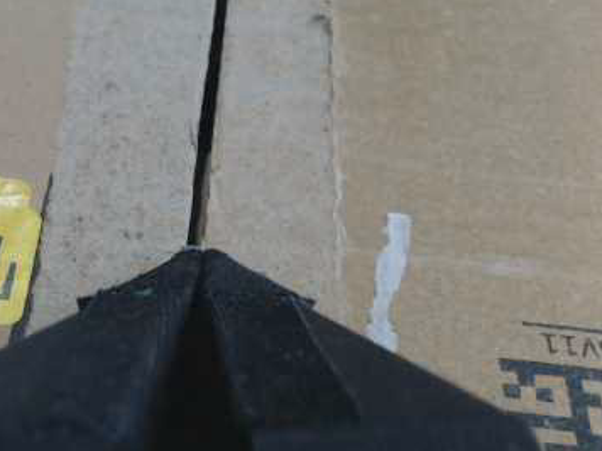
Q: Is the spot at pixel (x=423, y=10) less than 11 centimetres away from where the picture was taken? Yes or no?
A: No.
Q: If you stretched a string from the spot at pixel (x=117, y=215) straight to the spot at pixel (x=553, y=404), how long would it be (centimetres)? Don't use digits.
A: Nine centimetres.
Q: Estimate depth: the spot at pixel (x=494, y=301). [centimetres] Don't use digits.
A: Twenty centimetres.
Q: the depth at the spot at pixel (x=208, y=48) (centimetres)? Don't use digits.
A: Twenty-four centimetres.
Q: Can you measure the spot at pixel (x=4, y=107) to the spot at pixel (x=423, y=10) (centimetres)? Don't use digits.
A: Ten centimetres.
